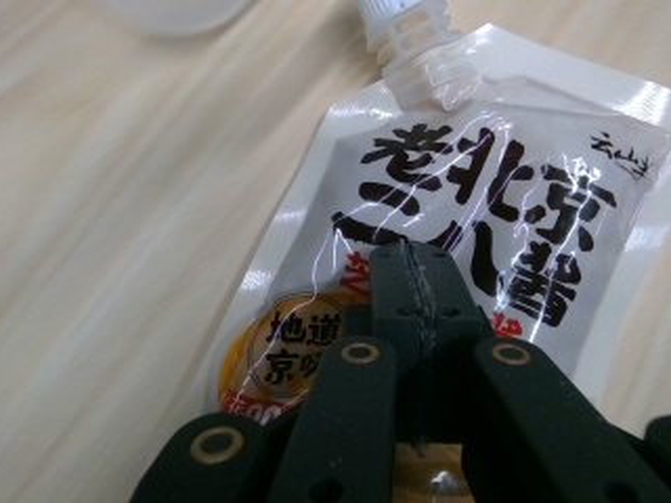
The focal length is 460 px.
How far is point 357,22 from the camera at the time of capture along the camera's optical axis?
13.4 cm

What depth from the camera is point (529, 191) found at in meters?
0.109

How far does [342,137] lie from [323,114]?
1.5 cm

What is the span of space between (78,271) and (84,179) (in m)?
0.024

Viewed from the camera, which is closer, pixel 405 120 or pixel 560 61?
pixel 405 120

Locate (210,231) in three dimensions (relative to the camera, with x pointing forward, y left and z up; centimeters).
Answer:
(11.8, 3.1, 0.5)

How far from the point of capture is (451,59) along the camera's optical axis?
0.108m

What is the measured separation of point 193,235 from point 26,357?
4.6cm

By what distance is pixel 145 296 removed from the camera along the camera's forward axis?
11.3 cm

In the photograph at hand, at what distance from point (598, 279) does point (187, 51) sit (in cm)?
12.5

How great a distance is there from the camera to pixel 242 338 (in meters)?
0.108

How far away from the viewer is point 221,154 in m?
0.123

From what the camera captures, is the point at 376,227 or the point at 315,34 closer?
the point at 376,227

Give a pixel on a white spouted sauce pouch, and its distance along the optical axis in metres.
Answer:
(510, 198), 0.102 metres

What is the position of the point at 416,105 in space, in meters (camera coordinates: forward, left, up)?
(0.109, -0.020, 0.035)

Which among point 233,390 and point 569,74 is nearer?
point 233,390

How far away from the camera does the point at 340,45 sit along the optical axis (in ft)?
0.434

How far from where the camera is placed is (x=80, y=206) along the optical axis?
0.386ft
